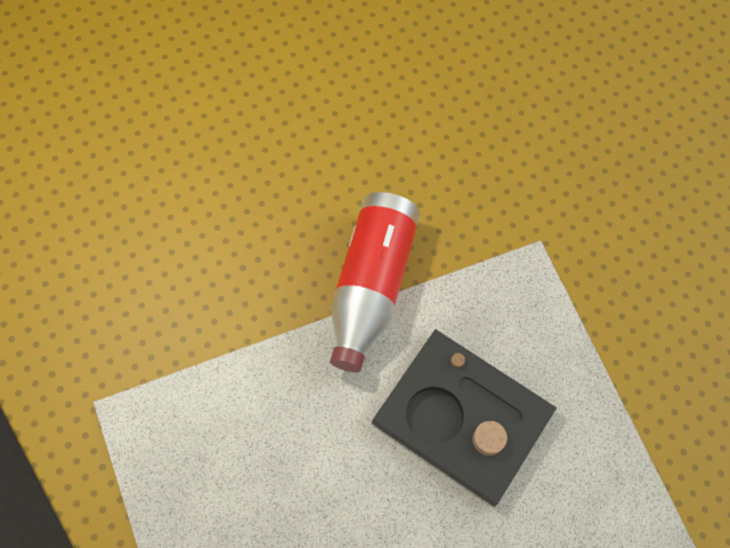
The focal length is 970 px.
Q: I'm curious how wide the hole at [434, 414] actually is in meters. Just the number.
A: 0.053
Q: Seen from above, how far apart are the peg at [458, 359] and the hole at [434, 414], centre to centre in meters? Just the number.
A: 0.055
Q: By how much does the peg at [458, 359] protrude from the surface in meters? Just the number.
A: 0.007
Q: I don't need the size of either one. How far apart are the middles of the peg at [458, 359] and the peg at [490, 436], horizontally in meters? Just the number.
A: 0.077
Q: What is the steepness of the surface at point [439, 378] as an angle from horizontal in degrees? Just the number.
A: 0
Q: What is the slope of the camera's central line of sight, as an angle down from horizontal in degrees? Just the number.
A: 68
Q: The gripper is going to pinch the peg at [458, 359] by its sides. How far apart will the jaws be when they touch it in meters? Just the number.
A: 0.012
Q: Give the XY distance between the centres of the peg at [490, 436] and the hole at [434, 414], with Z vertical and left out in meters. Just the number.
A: 0.053
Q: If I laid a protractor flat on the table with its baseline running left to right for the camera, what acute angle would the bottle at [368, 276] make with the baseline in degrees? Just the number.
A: 75
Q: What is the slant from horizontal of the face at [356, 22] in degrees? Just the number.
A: 0
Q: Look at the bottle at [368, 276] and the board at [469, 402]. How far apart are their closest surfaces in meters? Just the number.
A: 0.034
